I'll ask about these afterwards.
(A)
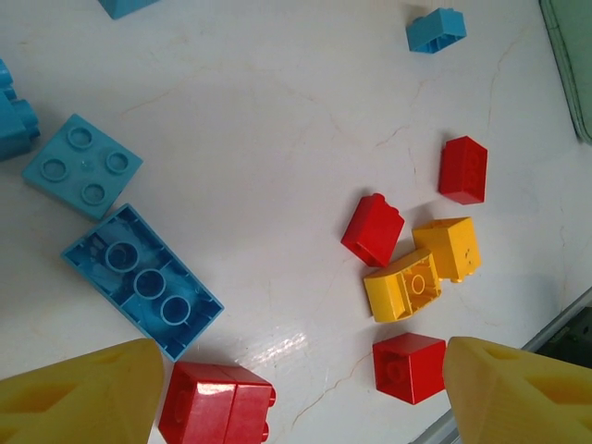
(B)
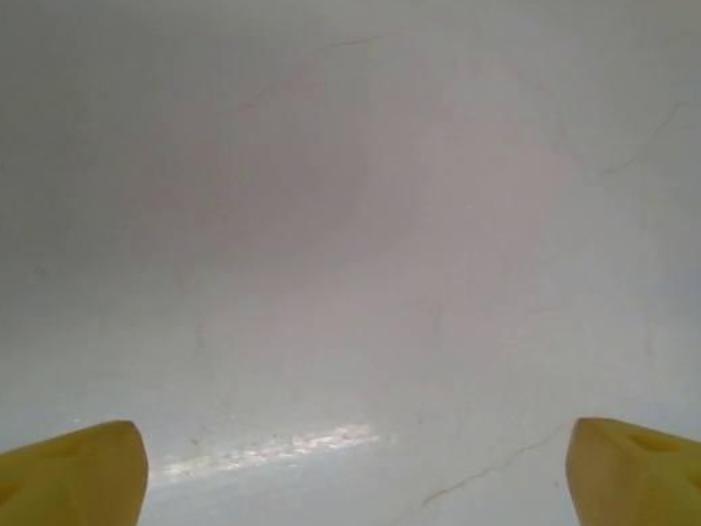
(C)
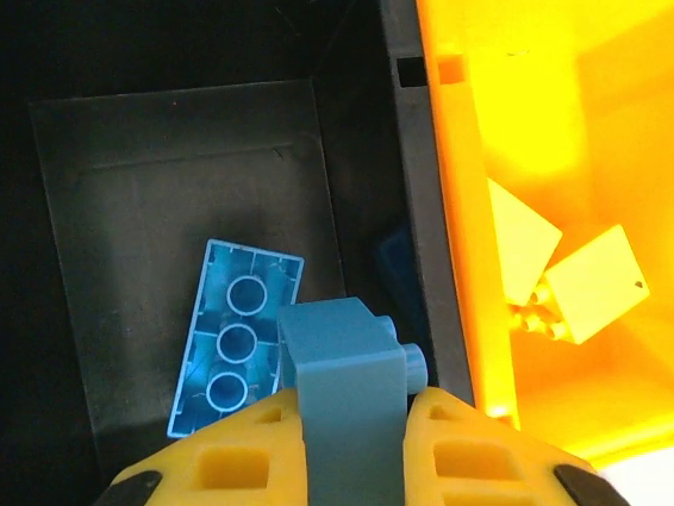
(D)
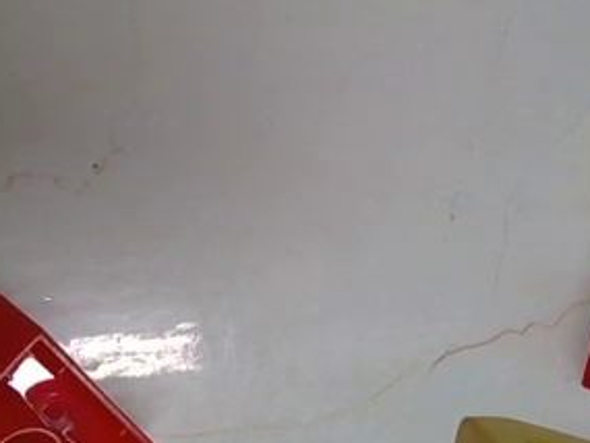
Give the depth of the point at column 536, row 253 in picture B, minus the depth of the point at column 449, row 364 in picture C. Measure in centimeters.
14.5 cm.
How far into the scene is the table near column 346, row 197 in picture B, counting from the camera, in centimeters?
20.2 cm.
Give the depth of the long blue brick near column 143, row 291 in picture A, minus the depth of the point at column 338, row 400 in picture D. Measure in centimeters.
-3.5 cm.
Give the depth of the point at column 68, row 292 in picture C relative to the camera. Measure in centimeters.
16.2 cm.
